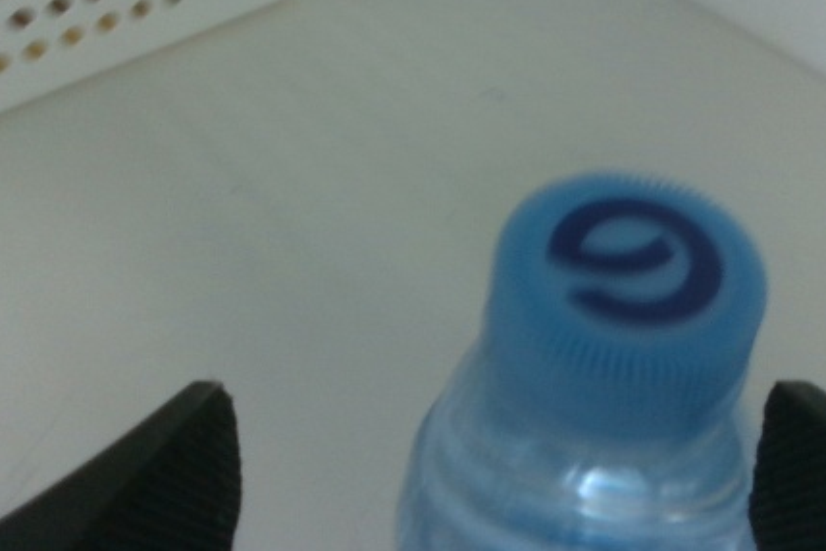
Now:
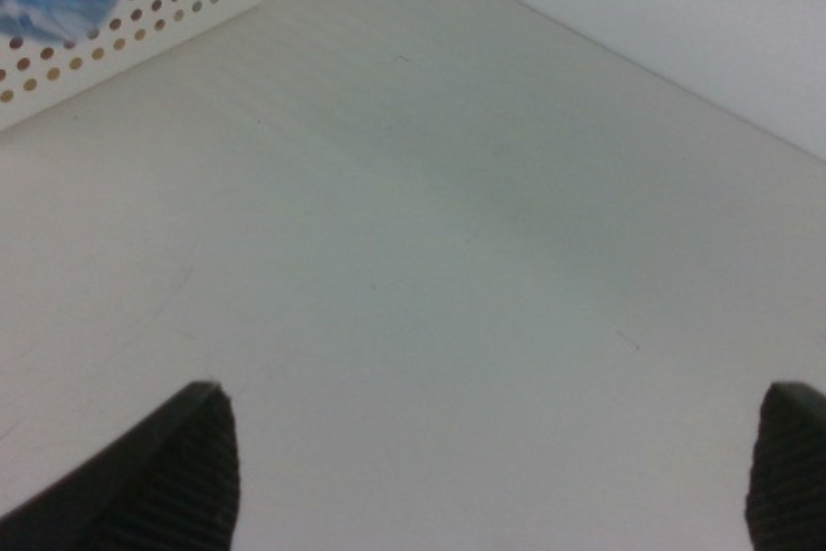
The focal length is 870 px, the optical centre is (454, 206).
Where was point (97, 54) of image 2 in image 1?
[19, 56]
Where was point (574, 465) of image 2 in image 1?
out of view
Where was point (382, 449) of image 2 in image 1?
out of view
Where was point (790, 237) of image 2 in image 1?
out of view
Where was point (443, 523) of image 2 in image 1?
out of view
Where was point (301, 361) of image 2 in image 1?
out of view
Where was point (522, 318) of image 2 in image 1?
out of view
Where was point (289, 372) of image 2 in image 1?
out of view
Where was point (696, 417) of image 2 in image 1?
out of view
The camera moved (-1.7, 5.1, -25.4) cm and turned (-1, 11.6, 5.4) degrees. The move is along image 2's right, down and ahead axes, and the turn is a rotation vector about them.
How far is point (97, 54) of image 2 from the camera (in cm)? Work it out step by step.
Match in image 1: (19, 56)
Lens distortion: small
Without the rotation = (19, 56) rotated by (1, -11.6, -5.4) degrees = (-247, 75)
Disparity in x = -247 - 97 = -344 px
Pixels from centre = -247 - 454 = -701 px
Depth = (focal length * move right - pixels from centre * move ahead) / disparity = (870 * (-1.7) - (-701) * (-25.4)) / (-344) = (-1479 - 17805.4) / (-344) = -19284.4 / (-344) = 56.1 cm
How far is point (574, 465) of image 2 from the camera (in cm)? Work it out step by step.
Match in image 1: out of view, so can't triangulate
Estimated depth ≈ 41.8 cm
